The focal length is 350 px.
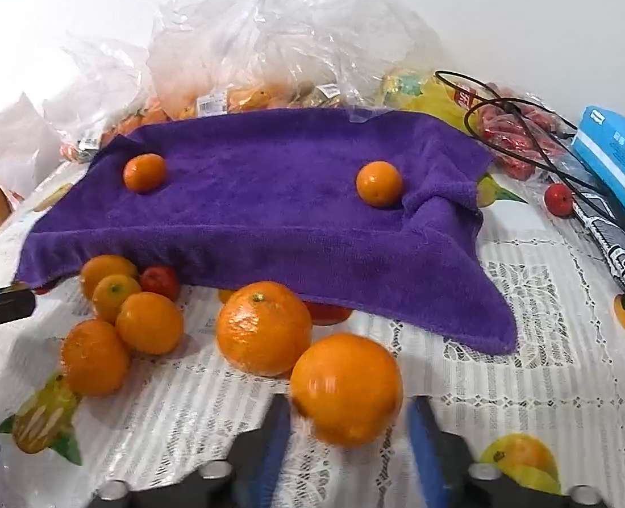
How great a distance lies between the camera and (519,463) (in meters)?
0.11

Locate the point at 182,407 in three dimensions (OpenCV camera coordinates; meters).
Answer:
(-0.064, 0.070, 0.147)

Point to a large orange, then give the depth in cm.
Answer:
(346,387), 10.6 cm

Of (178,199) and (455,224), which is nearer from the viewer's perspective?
(455,224)

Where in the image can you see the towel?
(274,225)

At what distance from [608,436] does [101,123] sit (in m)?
0.59

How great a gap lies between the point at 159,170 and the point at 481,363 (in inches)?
11.95

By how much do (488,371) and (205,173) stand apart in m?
0.29

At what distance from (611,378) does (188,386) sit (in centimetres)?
22.2

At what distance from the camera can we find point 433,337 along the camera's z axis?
16.3 cm

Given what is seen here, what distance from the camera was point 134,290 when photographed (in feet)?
0.58

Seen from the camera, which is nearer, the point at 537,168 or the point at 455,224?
the point at 455,224

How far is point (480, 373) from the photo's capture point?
0.473 feet

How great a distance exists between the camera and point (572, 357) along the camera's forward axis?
14.1 centimetres

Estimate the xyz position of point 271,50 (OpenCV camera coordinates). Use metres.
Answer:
(-0.052, -0.235, 0.351)

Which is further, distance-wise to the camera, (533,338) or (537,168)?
(537,168)

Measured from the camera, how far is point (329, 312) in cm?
18.2

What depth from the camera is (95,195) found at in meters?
0.30

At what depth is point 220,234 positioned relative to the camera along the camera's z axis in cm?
18.6
